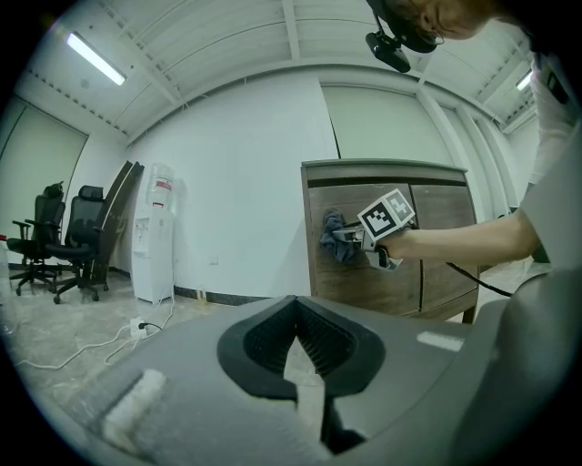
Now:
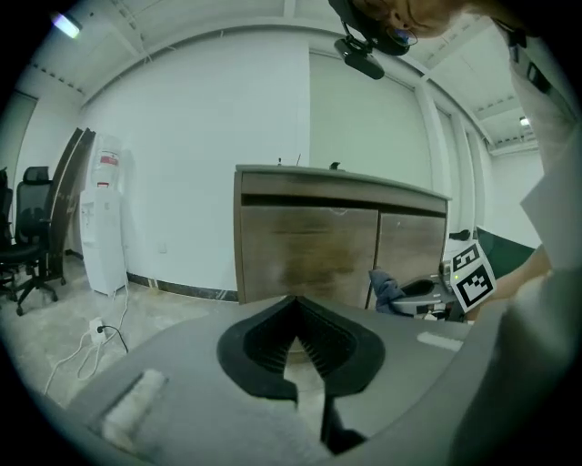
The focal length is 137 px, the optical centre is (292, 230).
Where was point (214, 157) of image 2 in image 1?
[261, 179]
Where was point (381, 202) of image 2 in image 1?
[409, 177]
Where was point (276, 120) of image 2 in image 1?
[308, 145]
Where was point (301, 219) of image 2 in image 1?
[352, 193]
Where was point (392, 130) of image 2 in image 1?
[405, 136]
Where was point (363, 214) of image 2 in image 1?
[396, 186]
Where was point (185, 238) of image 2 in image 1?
[236, 250]
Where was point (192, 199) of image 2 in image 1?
[244, 215]
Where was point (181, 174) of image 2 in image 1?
[233, 195]
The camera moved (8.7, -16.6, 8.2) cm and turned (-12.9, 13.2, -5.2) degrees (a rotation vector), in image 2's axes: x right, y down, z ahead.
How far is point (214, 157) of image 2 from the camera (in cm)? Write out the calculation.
Same point in image 1: (261, 179)
Lens distortion: too large to triangulate
Estimated depth ≈ 73.9 cm
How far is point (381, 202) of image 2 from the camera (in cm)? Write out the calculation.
Same point in image 1: (409, 177)
Lens distortion: too large to triangulate
Estimated depth ≈ 33.1 cm
